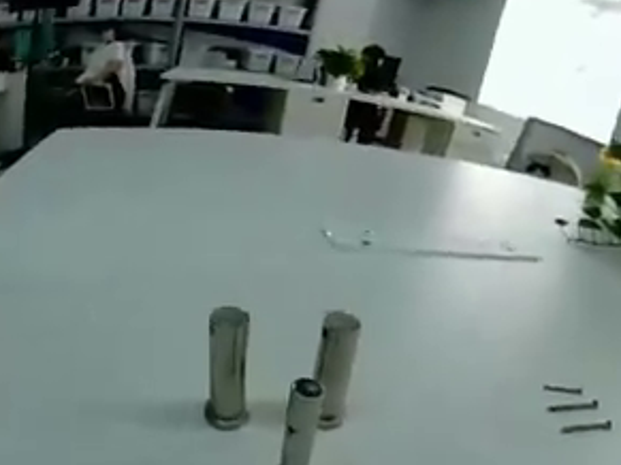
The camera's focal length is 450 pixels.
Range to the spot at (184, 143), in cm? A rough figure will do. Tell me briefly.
Close to 82 cm.
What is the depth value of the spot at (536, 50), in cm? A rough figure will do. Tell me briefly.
Approximately 333 cm.
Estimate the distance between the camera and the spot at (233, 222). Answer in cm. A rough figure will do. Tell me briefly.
The spot at (233, 222) sits about 49 cm away.
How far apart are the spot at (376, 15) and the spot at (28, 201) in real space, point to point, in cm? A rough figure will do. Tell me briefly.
Estimated: 533 cm.
